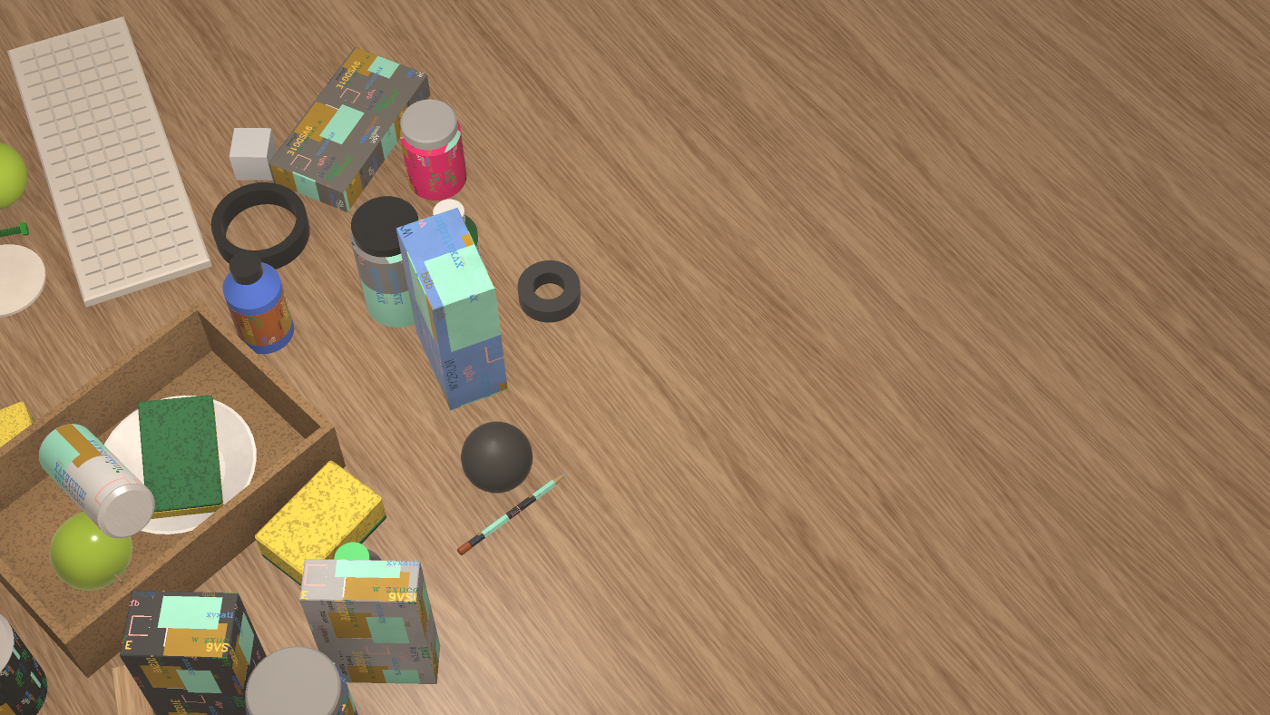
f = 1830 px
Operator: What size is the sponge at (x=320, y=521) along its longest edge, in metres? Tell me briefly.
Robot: Probably 0.11 m.
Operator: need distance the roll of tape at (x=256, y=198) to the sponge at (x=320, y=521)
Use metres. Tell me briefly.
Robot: Straight line: 0.40 m.
